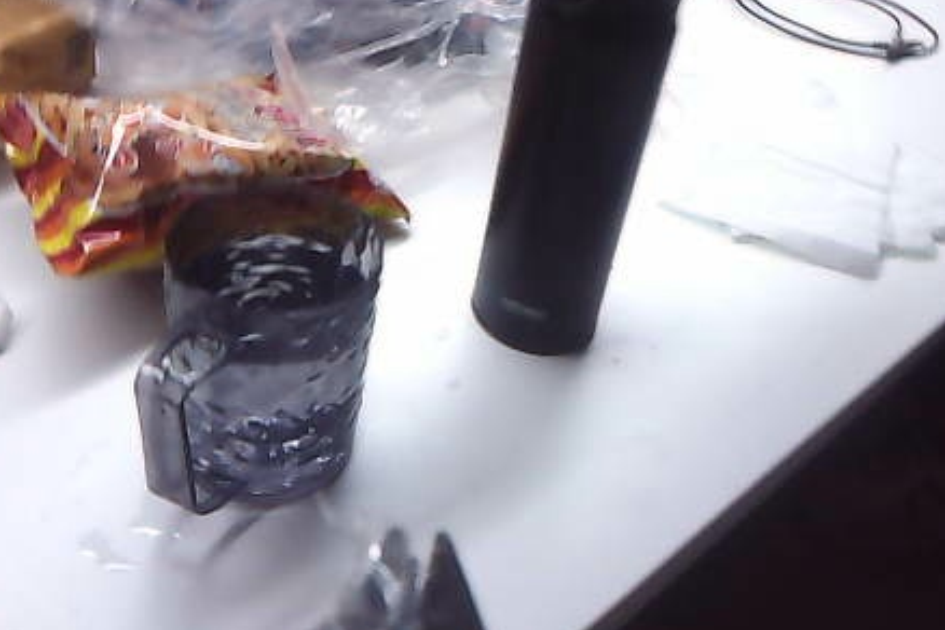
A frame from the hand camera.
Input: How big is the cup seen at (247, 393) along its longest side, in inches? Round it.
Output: Looks like 5 inches.
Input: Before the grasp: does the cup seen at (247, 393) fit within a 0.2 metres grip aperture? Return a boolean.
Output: True
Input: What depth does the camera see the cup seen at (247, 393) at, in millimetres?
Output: I'd say 335 millimetres.
